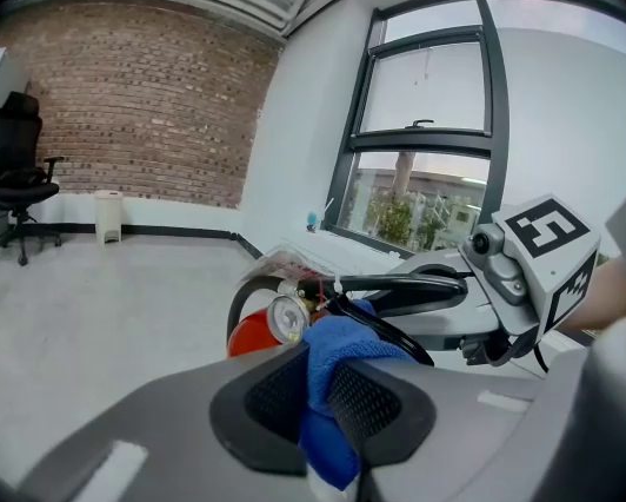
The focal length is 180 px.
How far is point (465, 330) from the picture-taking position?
0.096 meters

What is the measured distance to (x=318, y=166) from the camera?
1.079 meters

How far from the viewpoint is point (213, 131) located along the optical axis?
1.468 meters

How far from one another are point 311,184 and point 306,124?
42.0 cm

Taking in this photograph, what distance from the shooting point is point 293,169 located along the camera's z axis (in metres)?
1.118

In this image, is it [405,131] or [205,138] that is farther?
[205,138]

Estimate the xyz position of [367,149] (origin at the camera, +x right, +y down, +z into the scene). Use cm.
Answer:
(36.1, -67.9, 106.6)

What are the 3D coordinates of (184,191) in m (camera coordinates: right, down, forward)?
(-1.280, -0.601, 1.504)

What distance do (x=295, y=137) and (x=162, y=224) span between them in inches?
58.40

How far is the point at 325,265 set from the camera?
873 millimetres

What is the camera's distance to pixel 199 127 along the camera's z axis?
137.4 cm

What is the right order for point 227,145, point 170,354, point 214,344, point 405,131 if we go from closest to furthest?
1. point 170,354
2. point 214,344
3. point 405,131
4. point 227,145

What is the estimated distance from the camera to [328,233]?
3.637 feet

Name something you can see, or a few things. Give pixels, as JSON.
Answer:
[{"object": "office chair", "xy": [18, 172]}, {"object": "blue cloth", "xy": [345, 342]}, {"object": "pressure gauge", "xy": [288, 317]}]

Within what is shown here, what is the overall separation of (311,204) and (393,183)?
53.1 cm

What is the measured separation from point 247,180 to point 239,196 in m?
0.209

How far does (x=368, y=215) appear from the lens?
111.6cm

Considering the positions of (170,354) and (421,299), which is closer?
(421,299)
